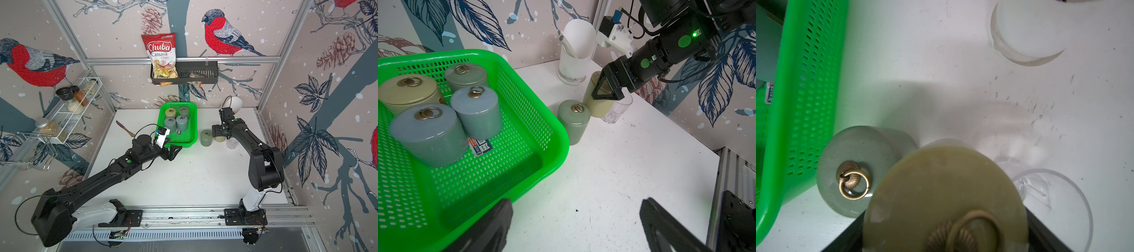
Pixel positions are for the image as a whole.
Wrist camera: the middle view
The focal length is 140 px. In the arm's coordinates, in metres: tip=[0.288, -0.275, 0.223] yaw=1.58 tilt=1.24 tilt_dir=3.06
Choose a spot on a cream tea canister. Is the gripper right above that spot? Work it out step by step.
Cream tea canister: at (596, 106)
Where the gripper would land: (547, 242)
Error right in the picture ≈ 0.079 m
Error up in the picture ≈ 0.245 m
Picture right, in the arm's axes = (cos(yaw), sin(yaw)) = (cos(1.58), sin(1.58)) = (-0.009, 1.000)
Picture up, in the arm's axes = (-sin(yaw), cos(yaw)) = (-1.000, -0.009)
Move = error right · picture right + error up · picture up = 0.079 · (-0.009, 1.000) + 0.245 · (-1.000, -0.009) = (-0.246, 0.077) m
New position = tip + move = (0.288, -0.275) + (-0.246, 0.077) = (0.042, -0.198) m
Length of the move = √((-0.246)² + 0.077²) = 0.258 m
Lined up (within 0.02 m)? 0.258 ≥ 0.02, so no
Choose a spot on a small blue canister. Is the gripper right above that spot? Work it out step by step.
Small blue canister: at (476, 109)
Where the gripper would land: (547, 242)
Error right in the picture ≈ -0.166 m
Error up in the picture ≈ 0.174 m
Picture right, in the arm's axes = (cos(yaw), sin(yaw)) = (cos(1.58), sin(1.58)) = (-0.009, 1.000)
Picture up, in the arm's axes = (-sin(yaw), cos(yaw)) = (-1.000, -0.009)
Move = error right · picture right + error up · picture up = -0.166 · (-0.009, 1.000) + 0.174 · (-1.000, -0.009) = (-0.173, -0.168) m
New position = tip + move = (0.288, -0.275) + (-0.173, -0.168) = (0.115, -0.443) m
Length of the move = √((-0.173)² + (-0.168)²) = 0.241 m
Lined up (within 0.02 m)? 0.241 ≥ 0.02, so no
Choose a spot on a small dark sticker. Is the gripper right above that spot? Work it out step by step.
Small dark sticker: at (480, 147)
Where the gripper would land: (547, 242)
Error right in the picture ≈ -0.169 m
Error up in the picture ≈ 0.151 m
Picture right, in the arm's axes = (cos(yaw), sin(yaw)) = (cos(1.58), sin(1.58)) = (-0.009, 1.000)
Picture up, in the arm's axes = (-sin(yaw), cos(yaw)) = (-1.000, -0.009)
Move = error right · picture right + error up · picture up = -0.169 · (-0.009, 1.000) + 0.151 · (-1.000, -0.009) = (-0.149, -0.170) m
New position = tip + move = (0.288, -0.275) + (-0.149, -0.170) = (0.139, -0.445) m
Length of the move = √((-0.149)² + (-0.170)²) = 0.226 m
Lined up (within 0.02 m)? 0.226 ≥ 0.02, so no
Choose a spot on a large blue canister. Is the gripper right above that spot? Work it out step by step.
Large blue canister: at (428, 133)
Where the gripper would land: (547, 242)
Error right in the picture ≈ -0.208 m
Error up in the picture ≈ 0.112 m
Picture right, in the arm's axes = (cos(yaw), sin(yaw)) = (cos(1.58), sin(1.58)) = (-0.009, 1.000)
Picture up, in the arm's axes = (-sin(yaw), cos(yaw)) = (-1.000, -0.009)
Move = error right · picture right + error up · picture up = -0.208 · (-0.009, 1.000) + 0.112 · (-1.000, -0.009) = (-0.110, -0.209) m
New position = tip + move = (0.288, -0.275) + (-0.110, -0.209) = (0.178, -0.484) m
Length of the move = √((-0.110)² + (-0.209)²) = 0.236 m
Lined up (within 0.02 m)? 0.236 ≥ 0.02, so no
